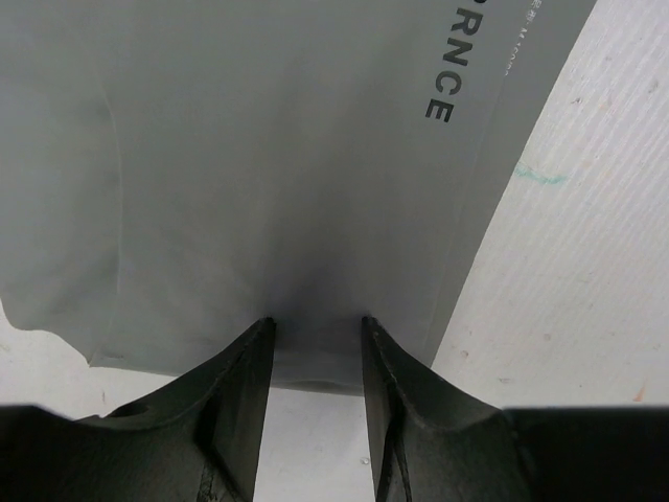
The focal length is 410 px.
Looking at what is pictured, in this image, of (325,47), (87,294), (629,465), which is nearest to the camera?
(629,465)

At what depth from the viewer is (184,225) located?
0.139m

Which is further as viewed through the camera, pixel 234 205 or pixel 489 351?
pixel 489 351

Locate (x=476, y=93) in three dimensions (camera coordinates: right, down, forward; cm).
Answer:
(4.2, -5.0, 12.5)

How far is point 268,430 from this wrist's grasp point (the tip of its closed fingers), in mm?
57

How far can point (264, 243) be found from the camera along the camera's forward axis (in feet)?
0.463

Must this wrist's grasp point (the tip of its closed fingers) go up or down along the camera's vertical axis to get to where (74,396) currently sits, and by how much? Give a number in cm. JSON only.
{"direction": "down", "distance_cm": 3.2}

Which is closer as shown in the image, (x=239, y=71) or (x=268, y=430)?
(x=239, y=71)

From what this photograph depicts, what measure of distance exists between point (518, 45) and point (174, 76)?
10.4 centimetres

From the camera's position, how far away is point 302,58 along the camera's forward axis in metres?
0.120

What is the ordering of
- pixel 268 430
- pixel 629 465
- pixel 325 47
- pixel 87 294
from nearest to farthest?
pixel 629 465, pixel 325 47, pixel 87 294, pixel 268 430

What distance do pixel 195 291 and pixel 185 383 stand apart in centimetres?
6.6

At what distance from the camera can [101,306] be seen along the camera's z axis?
148 millimetres

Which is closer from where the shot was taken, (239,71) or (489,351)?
(239,71)

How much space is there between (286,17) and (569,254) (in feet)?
0.400

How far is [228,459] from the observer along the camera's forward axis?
8.1 cm

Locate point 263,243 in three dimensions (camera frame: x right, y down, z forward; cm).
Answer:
(-2.7, -0.4, 14.1)

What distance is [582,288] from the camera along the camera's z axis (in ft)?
0.489

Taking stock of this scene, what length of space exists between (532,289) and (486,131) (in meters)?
0.060

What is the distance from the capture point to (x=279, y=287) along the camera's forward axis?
0.483 feet

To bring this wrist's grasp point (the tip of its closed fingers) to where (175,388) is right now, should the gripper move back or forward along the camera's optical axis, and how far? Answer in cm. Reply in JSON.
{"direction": "back", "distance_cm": 6.5}

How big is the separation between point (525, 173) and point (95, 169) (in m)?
0.141

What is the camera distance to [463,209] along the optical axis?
0.453ft

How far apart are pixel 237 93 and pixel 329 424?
0.130 m

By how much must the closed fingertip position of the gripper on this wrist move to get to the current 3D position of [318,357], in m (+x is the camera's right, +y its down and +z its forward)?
(-0.001, 0.015, 0.008)

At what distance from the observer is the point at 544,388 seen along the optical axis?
0.538 ft

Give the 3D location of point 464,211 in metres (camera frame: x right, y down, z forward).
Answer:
(0.042, -0.014, 0.138)
